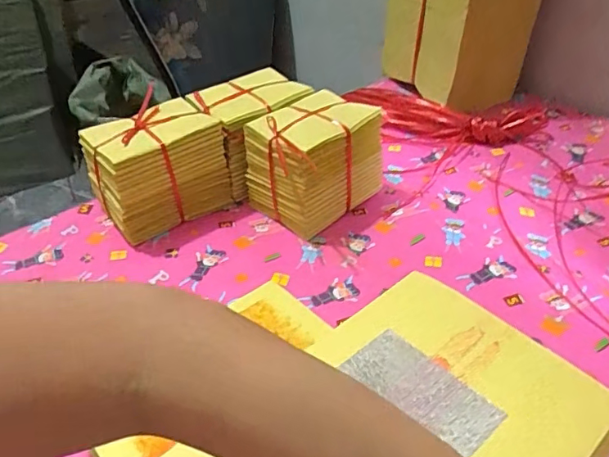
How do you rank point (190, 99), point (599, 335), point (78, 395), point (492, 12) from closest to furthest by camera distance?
point (78, 395)
point (599, 335)
point (190, 99)
point (492, 12)

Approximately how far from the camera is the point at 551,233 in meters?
0.705

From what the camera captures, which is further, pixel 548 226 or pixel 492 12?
pixel 492 12

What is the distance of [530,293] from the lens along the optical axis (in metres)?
0.624

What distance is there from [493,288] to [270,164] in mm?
317

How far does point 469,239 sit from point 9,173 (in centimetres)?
204.1

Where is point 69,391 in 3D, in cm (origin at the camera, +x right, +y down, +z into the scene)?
(-7.7, 5.4, 17.4)

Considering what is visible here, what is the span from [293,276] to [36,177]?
1.871m

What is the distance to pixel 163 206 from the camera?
70.2 centimetres

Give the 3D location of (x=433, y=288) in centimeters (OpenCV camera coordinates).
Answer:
(9.3, 4.3, 38.0)

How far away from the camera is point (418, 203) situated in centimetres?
76.7

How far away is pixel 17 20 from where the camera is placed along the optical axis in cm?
195.8

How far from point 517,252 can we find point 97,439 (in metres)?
0.600

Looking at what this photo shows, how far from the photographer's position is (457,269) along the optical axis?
0.654 m

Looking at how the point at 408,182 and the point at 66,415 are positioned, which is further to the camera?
the point at 408,182

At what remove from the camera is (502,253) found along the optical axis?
26.69 inches

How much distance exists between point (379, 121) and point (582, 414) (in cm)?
48.7

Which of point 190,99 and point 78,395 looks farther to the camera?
point 190,99

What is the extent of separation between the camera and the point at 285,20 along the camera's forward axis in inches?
56.35

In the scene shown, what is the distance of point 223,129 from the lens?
70.7 centimetres

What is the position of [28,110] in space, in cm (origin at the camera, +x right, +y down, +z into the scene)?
(-101.6, -43.5, 193.7)

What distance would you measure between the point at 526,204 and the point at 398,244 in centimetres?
20.8

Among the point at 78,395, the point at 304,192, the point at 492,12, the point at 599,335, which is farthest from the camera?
the point at 492,12
